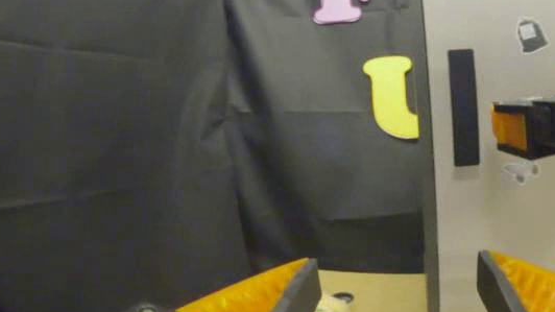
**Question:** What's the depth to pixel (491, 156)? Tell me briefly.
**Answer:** Depth: 363 mm.

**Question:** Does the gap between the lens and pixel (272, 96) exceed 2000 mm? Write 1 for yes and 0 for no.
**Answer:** 0

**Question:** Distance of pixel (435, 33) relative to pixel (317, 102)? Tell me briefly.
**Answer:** Roughly 777 mm in a straight line.

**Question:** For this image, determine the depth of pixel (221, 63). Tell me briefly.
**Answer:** About 1187 mm from the camera.

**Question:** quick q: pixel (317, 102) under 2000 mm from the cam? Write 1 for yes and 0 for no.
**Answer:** 1

